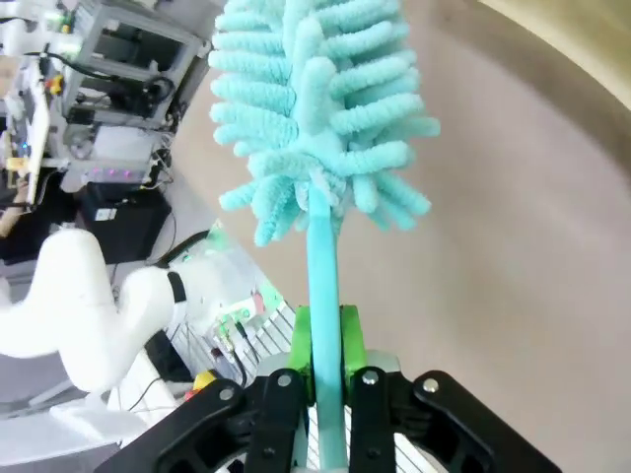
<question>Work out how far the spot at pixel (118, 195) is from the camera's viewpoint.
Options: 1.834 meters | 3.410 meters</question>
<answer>1.834 meters</answer>
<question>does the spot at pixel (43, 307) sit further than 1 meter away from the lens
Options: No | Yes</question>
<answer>No</answer>
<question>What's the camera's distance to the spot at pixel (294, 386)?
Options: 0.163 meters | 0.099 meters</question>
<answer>0.099 meters</answer>
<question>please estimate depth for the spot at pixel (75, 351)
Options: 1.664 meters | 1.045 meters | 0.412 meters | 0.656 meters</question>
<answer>0.412 meters</answer>
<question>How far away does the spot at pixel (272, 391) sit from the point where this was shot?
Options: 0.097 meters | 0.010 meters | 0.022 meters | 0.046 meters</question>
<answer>0.097 meters</answer>
